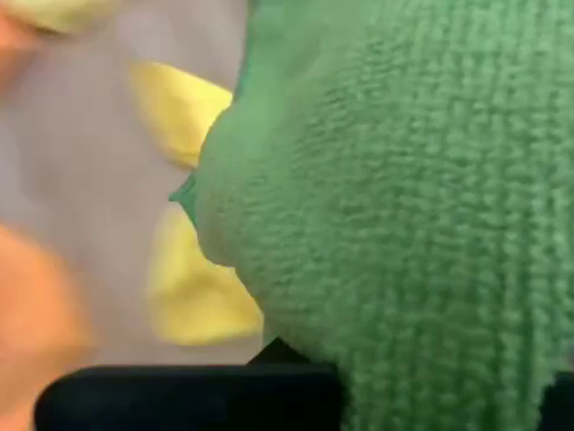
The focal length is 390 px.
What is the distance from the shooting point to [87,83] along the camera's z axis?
1.233 feet

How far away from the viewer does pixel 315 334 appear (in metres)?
0.07

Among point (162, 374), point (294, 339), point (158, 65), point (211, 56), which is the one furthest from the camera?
point (211, 56)

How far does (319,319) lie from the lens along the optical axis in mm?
64

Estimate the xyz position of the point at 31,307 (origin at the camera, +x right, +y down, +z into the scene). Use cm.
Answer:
(-16.5, 6.0, 26.7)

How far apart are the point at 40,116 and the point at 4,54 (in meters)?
0.07

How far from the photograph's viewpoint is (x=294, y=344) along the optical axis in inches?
2.51

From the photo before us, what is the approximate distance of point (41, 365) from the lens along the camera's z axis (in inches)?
10.07

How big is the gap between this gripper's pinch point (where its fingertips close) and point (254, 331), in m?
0.22

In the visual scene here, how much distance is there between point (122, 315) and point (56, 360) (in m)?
0.05

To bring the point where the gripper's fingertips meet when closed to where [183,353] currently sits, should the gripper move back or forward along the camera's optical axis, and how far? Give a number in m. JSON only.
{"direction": "forward", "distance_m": 0.194}

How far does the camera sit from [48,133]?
1.155ft

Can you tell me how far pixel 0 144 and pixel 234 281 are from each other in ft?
0.75

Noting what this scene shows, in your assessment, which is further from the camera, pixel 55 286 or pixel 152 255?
pixel 152 255

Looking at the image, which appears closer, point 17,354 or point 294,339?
point 294,339

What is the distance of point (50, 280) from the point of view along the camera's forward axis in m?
0.29

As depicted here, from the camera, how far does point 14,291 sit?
0.904 feet

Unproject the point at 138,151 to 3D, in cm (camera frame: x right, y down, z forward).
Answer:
(-13.1, -5.7, 35.8)

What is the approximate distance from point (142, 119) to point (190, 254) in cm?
14.7

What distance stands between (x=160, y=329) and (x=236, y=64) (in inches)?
10.65

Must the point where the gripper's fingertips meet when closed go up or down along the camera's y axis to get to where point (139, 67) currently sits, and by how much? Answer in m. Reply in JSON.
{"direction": "up", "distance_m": 0.162}

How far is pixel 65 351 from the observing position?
0.28 metres

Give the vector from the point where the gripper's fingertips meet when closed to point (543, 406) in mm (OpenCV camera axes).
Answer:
(3, -1, -74)

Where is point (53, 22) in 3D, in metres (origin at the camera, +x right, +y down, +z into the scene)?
(-0.216, -0.180, 0.382)

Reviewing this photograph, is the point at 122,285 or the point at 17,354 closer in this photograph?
the point at 17,354

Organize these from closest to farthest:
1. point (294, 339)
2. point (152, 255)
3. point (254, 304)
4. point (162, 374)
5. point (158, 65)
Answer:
point (162, 374) < point (294, 339) < point (254, 304) < point (152, 255) < point (158, 65)

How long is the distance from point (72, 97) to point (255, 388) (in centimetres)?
40.2
